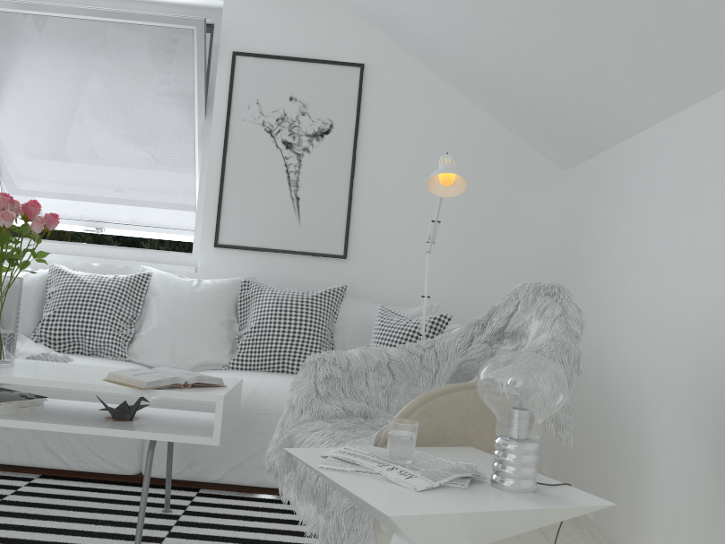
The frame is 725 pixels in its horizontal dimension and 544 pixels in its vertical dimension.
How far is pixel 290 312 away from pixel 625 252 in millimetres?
1527

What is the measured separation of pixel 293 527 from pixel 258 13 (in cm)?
276

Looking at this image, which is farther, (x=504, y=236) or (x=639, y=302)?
(x=504, y=236)

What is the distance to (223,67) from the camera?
4.32m

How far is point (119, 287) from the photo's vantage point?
151 inches

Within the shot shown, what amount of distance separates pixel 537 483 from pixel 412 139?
292cm

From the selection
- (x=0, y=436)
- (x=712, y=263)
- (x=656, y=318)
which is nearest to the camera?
(x=712, y=263)

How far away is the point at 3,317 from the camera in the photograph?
271 centimetres

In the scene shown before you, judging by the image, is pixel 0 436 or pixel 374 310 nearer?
pixel 0 436

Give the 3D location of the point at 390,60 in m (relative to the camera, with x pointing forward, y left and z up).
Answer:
(4.34, -0.15, 1.16)

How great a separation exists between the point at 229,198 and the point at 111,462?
5.34 ft

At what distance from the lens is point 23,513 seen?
279 centimetres

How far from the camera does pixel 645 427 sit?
2.90 m

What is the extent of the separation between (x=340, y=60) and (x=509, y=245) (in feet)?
4.48

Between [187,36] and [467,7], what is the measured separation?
1707 mm

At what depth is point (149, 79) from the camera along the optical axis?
438 centimetres

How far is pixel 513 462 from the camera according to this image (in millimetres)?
1593

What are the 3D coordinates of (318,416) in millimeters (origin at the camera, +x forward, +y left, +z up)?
(2483, 137, -450)

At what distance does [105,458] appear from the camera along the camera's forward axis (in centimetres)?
321

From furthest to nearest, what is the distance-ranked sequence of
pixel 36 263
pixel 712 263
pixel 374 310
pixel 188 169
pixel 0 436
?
pixel 188 169
pixel 36 263
pixel 374 310
pixel 0 436
pixel 712 263

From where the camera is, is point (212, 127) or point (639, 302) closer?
point (639, 302)

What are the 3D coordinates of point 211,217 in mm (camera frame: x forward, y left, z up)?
(4310, 822, 297)

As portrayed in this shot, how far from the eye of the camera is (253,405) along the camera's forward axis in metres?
3.24
